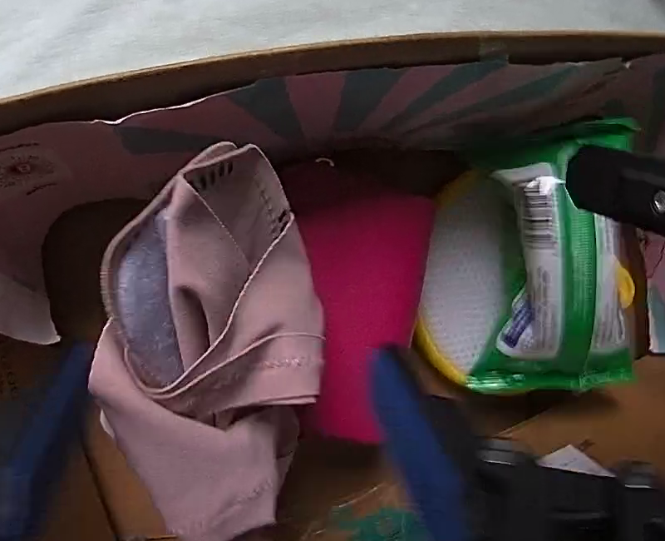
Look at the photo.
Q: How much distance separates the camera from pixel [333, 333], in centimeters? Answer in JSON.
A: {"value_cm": 17.5}
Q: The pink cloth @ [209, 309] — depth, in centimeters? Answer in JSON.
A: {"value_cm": 13.1}
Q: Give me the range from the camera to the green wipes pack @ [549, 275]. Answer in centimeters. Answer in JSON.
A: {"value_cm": 18.4}
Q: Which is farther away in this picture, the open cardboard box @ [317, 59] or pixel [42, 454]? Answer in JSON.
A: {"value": "open cardboard box @ [317, 59]"}
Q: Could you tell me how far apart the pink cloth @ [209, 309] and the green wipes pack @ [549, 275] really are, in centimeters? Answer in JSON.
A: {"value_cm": 12.7}
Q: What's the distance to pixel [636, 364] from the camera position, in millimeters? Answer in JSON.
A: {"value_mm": 237}
